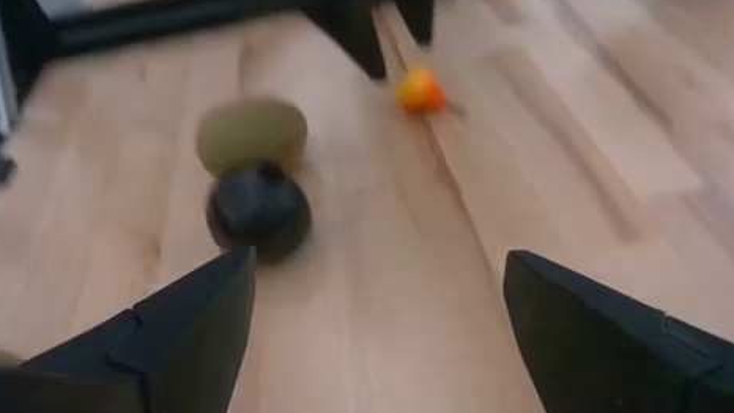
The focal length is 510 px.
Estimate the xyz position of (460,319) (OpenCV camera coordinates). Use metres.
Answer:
(0.046, 0.055, 0.257)

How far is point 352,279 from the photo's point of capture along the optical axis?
0.915ft

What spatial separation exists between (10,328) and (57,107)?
228 millimetres

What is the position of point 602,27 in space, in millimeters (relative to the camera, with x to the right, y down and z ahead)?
(191, -145, 415)

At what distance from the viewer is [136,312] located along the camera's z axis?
0.073m

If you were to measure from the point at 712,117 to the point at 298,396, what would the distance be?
30.6 centimetres

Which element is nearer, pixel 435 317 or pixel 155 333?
pixel 155 333

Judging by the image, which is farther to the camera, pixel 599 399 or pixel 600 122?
pixel 600 122

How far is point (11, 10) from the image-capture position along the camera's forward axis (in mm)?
435

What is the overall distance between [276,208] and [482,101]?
18.4 cm

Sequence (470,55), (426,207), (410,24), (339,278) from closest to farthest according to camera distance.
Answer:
(339,278)
(426,207)
(410,24)
(470,55)

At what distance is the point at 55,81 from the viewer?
0.461 meters

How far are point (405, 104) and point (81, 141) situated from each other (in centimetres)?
25.7

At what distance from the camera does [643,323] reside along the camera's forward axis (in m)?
0.074

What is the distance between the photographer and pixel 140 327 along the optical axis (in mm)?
69

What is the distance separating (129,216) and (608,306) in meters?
0.316

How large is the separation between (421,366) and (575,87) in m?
0.237

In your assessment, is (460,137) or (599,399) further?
(460,137)

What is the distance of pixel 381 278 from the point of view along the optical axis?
0.278 m

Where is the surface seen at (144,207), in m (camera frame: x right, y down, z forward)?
(-0.149, 0.000, 0.334)

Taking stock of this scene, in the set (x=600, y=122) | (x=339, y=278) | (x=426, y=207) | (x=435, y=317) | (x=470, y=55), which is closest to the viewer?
(x=435, y=317)

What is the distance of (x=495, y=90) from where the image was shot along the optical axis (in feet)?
1.233

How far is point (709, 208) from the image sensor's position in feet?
0.936
